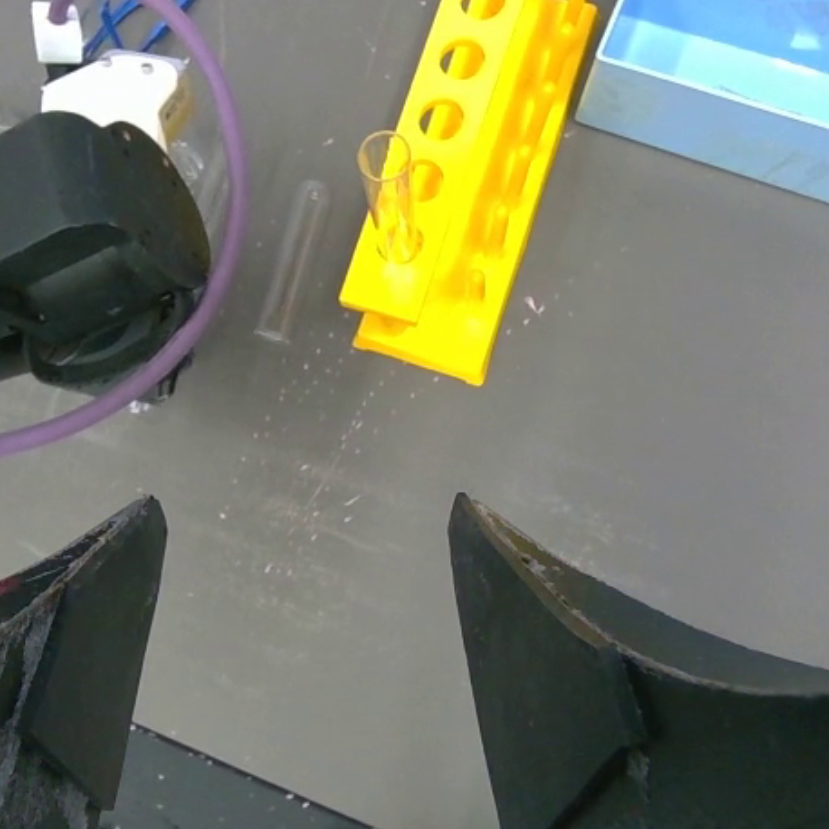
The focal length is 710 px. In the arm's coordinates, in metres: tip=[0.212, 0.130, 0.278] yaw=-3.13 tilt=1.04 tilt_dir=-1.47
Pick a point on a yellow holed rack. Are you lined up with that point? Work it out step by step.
Yellow holed rack: pixel (482, 118)
Going straight down, the gripper lands at: (381, 526)
Error right in the picture: about 0.054 m
Error up in the picture: about 0.190 m
Picture right, in the arm's axes = (cos(yaw), sin(yaw)) = (cos(-3.13), sin(-3.13)) = (-1.000, -0.012)
Picture up, in the arm's axes = (-sin(yaw), cos(yaw)) = (0.012, -1.000)
Move = error right * picture right + error up * picture up = 0.054 * (-1.000, -0.012) + 0.190 * (0.012, -1.000) = (-0.052, -0.191) m
Goal = tip + move = (0.212, 0.130) + (-0.052, -0.191) = (0.160, -0.061) m
Distance to move = sqrt((-0.052)^2 + (-0.191)^2) = 0.198 m
Lined up (within 0.02 m)? 0.198 >= 0.02, so no
